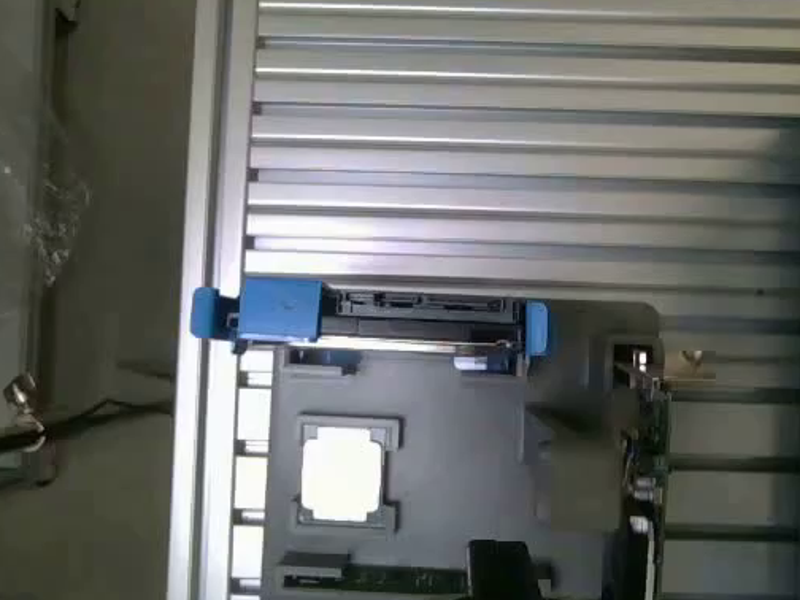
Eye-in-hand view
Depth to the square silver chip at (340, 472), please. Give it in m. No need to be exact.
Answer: 0.34 m
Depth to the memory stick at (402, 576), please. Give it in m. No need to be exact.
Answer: 0.34 m
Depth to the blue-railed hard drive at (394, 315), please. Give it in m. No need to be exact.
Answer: 0.21 m
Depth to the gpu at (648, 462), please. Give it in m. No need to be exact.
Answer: 0.29 m
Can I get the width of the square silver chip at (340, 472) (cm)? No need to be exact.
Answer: 5 cm
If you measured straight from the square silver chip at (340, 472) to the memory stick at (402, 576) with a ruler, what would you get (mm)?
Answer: 66 mm
